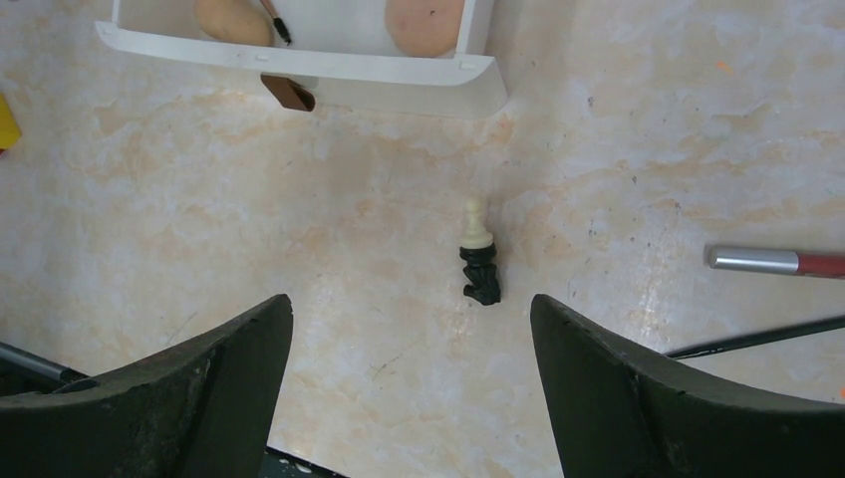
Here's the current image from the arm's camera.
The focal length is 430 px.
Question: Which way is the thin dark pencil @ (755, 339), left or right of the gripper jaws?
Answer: right

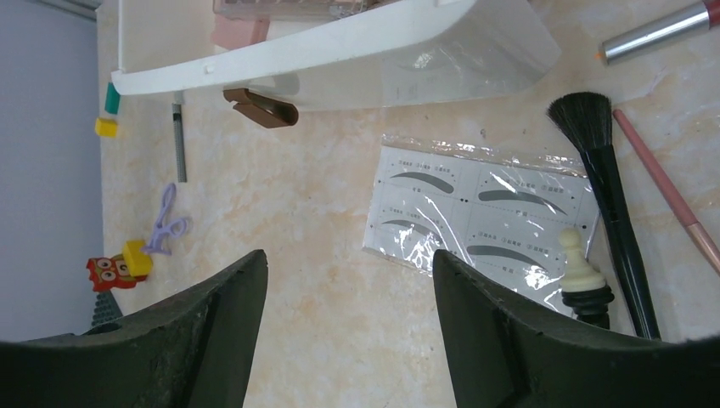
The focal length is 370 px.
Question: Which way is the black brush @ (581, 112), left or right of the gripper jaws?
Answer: right

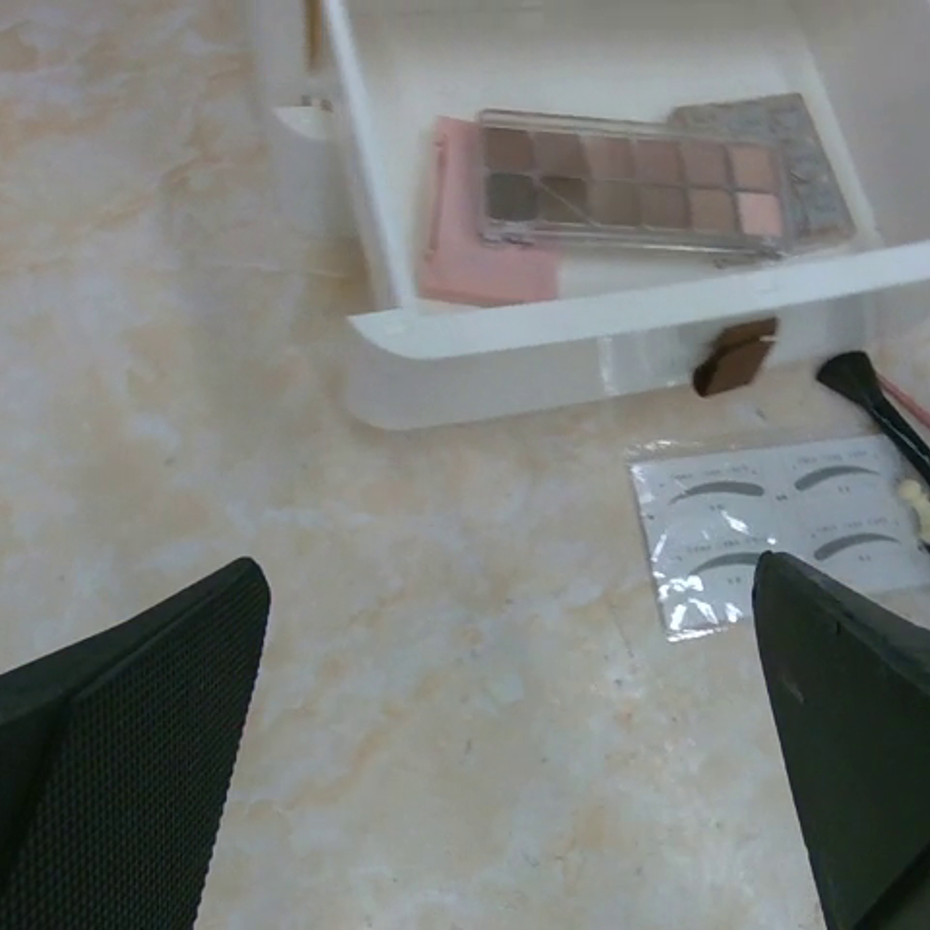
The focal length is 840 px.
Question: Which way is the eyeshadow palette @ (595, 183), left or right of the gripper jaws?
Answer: right

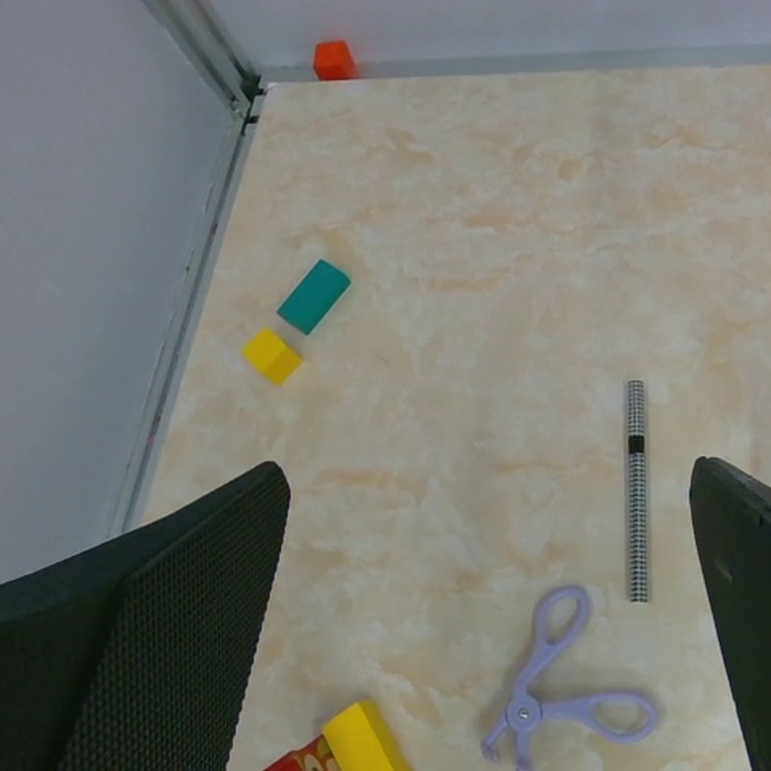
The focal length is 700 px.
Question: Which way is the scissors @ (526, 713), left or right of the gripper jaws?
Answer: right

